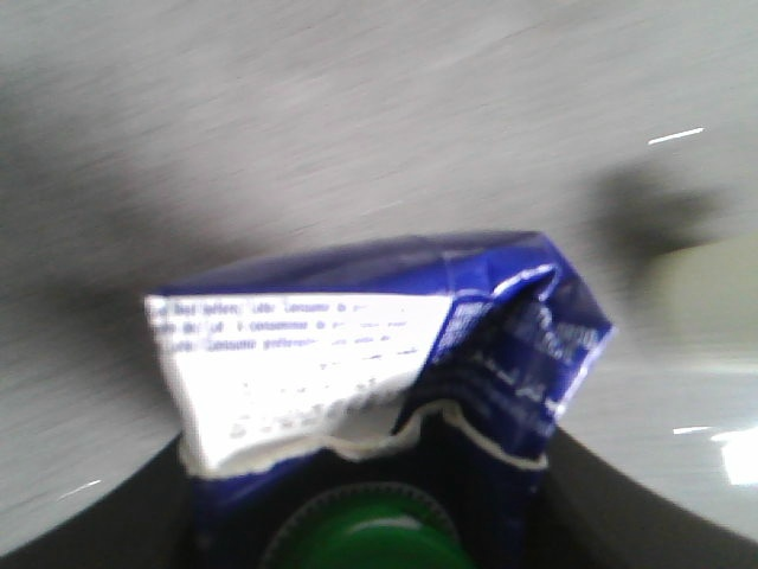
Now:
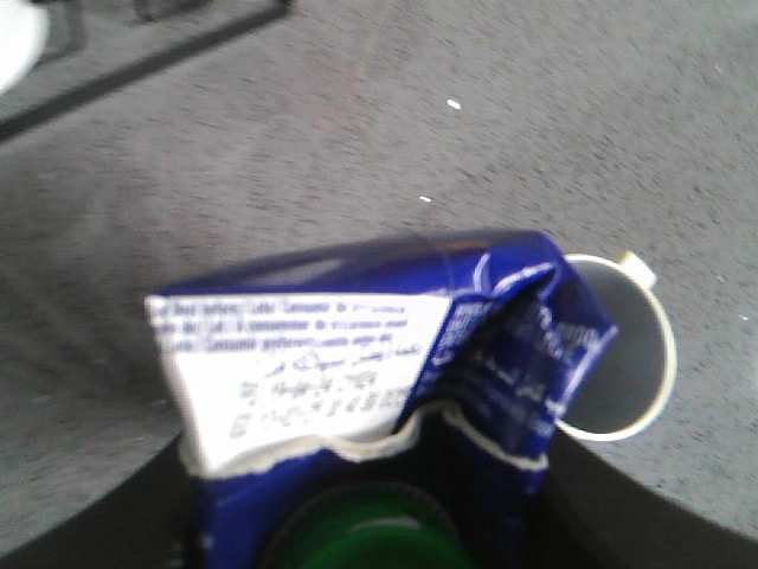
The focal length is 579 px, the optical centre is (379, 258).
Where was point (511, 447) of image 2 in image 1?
on the gripper
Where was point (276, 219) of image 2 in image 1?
[515, 127]
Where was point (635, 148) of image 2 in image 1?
out of view
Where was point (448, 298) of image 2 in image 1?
moved
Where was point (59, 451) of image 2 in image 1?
hidden
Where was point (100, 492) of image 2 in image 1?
hidden
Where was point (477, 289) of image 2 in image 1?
moved
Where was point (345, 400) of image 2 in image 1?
moved
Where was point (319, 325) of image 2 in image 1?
moved
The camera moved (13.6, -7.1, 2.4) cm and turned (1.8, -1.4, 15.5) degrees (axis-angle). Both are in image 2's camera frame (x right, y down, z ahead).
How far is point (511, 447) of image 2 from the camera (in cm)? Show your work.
In image 1: it moves with the camera, so can't triangulate
Depth by eye: about 7.6 cm
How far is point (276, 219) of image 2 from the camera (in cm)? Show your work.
In image 1: (515, 127)
Lens distortion: small
Without the rotation = (515, 127) rotated by (-1.8, 1.4, -15.5) degrees = (491, 112)
Disparity in x = 491 - 276 = 215 px
Pixels from centre = 491 - 379 = 112 px
Depth = (focal length * move right - pixels from centre * move ahead) / disparity = (579 * 13.6 - 112 * 2.4) / 215 = (7874.4 - 268.8) / 215 = 7605.6 / 215 = 35.4 cm
